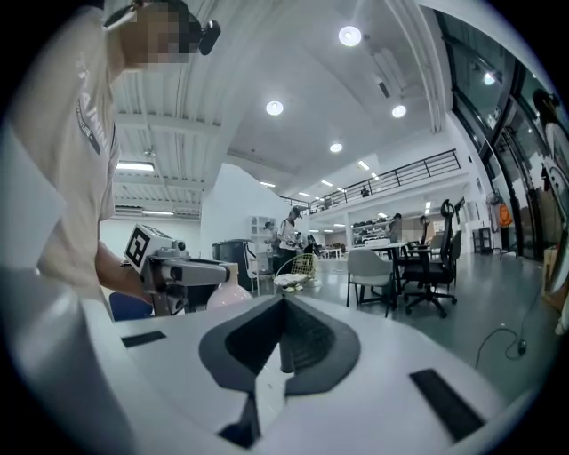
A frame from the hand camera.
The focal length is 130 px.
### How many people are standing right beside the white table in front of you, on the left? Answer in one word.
One

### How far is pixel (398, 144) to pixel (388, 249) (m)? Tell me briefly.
Approximately 6.15 metres.

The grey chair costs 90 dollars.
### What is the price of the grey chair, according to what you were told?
The grey chair costs 90 dollars.

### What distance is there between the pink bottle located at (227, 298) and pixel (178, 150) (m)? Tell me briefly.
Close to 2.96 metres.

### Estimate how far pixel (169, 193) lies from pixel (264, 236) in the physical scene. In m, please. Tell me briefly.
About 3.40 metres, straight-line.

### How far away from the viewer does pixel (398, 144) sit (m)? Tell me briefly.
Approximately 4.29 metres.

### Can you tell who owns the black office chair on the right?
No, I can't tell from the photo who owns that chair.

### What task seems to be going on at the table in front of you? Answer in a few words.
Handling a pink object with a gripper

